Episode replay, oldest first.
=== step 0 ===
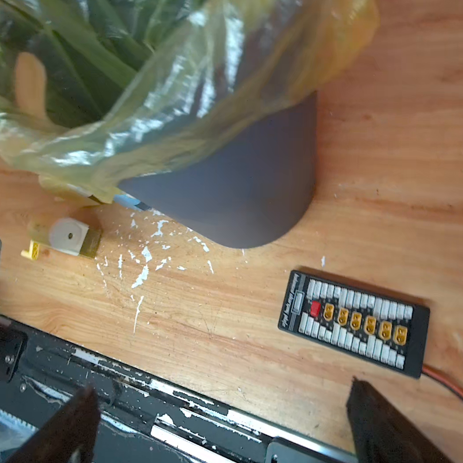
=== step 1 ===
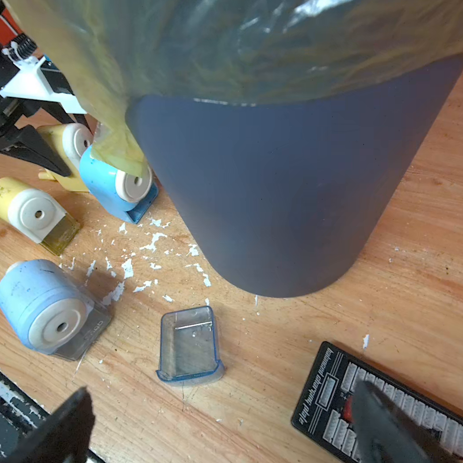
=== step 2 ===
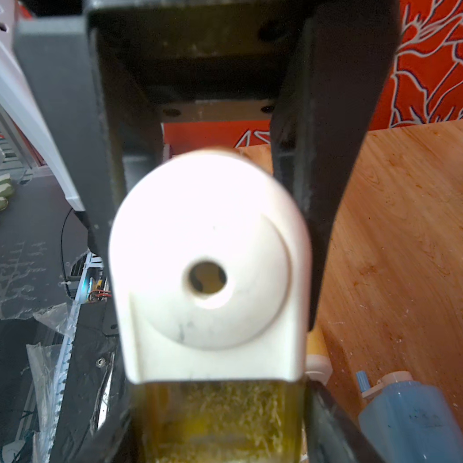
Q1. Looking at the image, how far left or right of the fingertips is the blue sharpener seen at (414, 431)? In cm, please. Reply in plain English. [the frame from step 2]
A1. Something like 14.8 centimetres right.

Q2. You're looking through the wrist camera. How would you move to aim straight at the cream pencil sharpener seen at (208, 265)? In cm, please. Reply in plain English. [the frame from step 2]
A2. Needs 0.4 centimetres left and 5.4 centimetres up to point at the cream pencil sharpener seen at (208, 265).

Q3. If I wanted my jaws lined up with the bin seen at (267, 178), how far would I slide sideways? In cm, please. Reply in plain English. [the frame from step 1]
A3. That's 2.1 centimetres right.

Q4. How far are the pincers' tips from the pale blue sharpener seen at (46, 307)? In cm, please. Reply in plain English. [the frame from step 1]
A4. Something like 20.4 centimetres.

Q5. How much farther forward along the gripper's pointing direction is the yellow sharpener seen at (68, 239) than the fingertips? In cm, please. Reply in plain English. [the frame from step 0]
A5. 31.6 centimetres more.

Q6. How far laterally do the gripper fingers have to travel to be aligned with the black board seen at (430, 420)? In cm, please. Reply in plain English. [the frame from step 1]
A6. Around 15.0 centimetres right.

